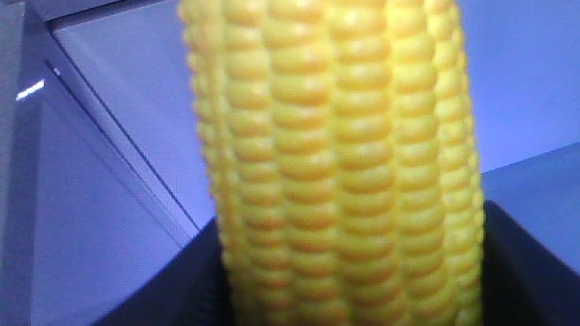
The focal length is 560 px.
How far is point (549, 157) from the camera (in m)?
1.308
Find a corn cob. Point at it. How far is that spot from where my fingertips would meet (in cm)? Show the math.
Where the fingertips would meet: at (353, 240), depth ≈ 12.0 cm
Corn cob: at (318, 10), depth ≈ 7.6 cm
Ahead = object depth − fingertip depth = 7.6 − 12.0 = -4.4 cm
Right of the fingertips ≈ -0.5 cm
Down from the fingertips ≈ -4.2 cm
Total distance = √(ahead² + right² + down²) = √((-4.4)² + (-0.5)² + (-4.2)²) = 6.1 cm
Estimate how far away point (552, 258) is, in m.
0.092
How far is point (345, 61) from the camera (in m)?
0.076
